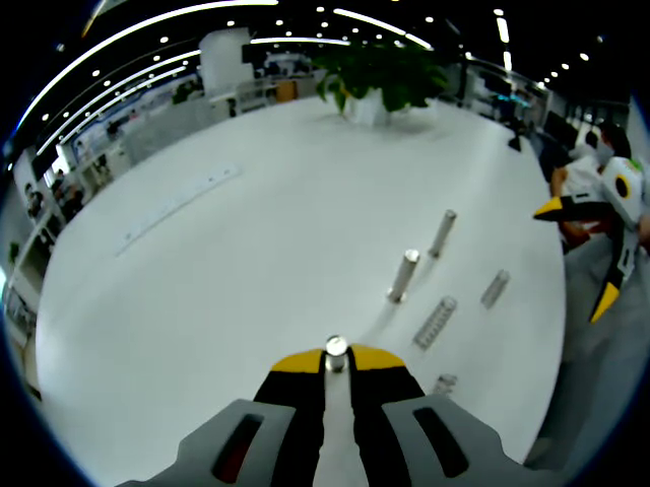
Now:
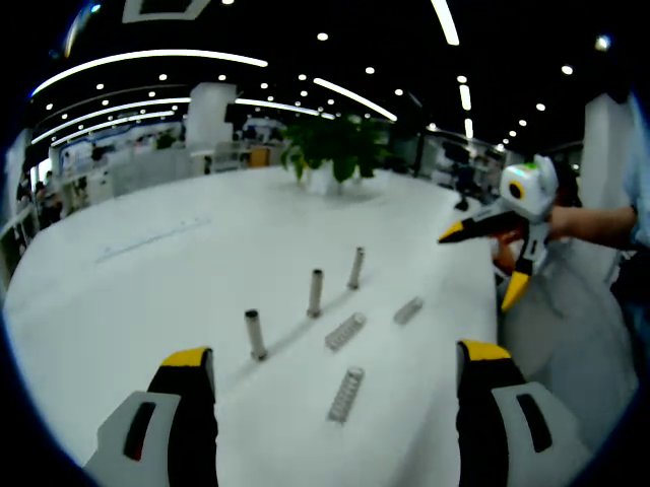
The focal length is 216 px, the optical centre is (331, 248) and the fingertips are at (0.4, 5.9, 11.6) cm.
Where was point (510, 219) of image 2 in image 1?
[603, 209]
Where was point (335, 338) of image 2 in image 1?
[426, 334]
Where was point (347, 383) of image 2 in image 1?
[439, 391]
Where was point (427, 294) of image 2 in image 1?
[511, 268]
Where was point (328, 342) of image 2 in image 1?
[418, 339]
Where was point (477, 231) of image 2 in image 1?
[574, 215]
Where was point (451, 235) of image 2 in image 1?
[548, 213]
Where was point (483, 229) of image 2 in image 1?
[579, 214]
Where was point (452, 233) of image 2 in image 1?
[550, 211]
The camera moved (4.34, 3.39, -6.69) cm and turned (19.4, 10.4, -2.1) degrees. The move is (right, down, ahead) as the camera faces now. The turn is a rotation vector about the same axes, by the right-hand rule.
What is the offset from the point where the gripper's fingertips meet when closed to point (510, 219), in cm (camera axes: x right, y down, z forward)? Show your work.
In image 1: (603, 209)
Lens distortion: too large to triangulate
Depth ≈ 20.2 cm
Right of the camera ≈ 22.7 cm
Down from the camera ≈ -3.6 cm
Offset = (right, down, depth) - fingertips = (22.7, -3.6, 20.2) - (0.4, 5.9, 11.6) = (22.3, -9.5, 8.6) cm
Would closing now pinch that exact spot? no
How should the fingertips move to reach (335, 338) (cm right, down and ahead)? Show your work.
In image 1: (426, 334)
Lens distortion: large, but it mostly cancels out here
Corrected for the turn = (426, 334) rotated by (-19.4, -10.4, 2.1) degrees = (392, 430)
Shift in y = 430 - 338 = 92 px
Pixels from centre = 430 - 248 = 182 px
Depth = (focal length × move down - pixels from centre × move ahead) / shift = (216 × 3.39 - 182 × (-6.69)) / 92 = (732.24 - (-1217.58)) / 92 = 1949.82 / 92 = 21.2 cm
Right of the camera ≈ 0.5 cm
Down from the camera ≈ 9.4 cm
Offset = (right, down, depth) - fingertips = (0.5, 9.4, 21.2) - (0.4, 5.9, 11.6) = (0.1, 3.5, 9.6) cm
Would closing now pinch that exact spot? no
